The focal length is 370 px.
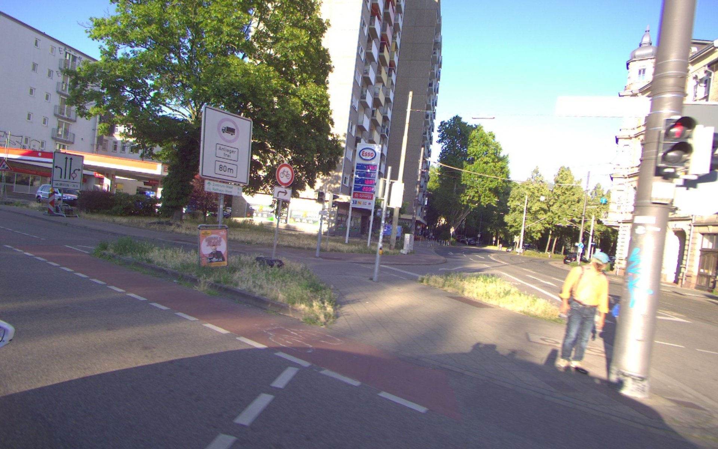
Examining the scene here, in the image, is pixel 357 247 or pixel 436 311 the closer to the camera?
pixel 436 311

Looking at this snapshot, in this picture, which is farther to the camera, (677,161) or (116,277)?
(116,277)

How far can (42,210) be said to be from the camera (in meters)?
22.6

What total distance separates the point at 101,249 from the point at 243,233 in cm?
1215

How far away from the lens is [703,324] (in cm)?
1123

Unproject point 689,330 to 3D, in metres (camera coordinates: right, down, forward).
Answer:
(8.83, 2.46, 9.89)

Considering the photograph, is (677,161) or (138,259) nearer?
(677,161)

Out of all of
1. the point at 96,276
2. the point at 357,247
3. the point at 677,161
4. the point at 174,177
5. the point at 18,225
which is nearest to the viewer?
the point at 677,161

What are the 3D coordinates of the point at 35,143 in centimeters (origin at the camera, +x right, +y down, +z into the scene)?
(-3887, -1044, 4408)

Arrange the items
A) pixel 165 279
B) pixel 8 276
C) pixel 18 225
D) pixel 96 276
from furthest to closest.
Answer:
pixel 18 225
pixel 165 279
pixel 96 276
pixel 8 276

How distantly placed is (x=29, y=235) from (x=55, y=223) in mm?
7093

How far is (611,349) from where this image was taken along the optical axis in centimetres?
692

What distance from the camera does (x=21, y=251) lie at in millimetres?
8972

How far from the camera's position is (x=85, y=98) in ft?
51.8

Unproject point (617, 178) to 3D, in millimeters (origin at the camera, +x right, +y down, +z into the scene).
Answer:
(25205, -5305, 36200)

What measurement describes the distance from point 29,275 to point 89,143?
55415 mm

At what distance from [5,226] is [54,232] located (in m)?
1.80

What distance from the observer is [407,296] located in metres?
9.59

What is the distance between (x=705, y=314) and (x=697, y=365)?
10.3 meters

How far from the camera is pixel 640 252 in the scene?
14.9 feet

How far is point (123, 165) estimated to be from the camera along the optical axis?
104 feet

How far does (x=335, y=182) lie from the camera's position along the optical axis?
39117 millimetres

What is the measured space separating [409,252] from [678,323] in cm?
1754
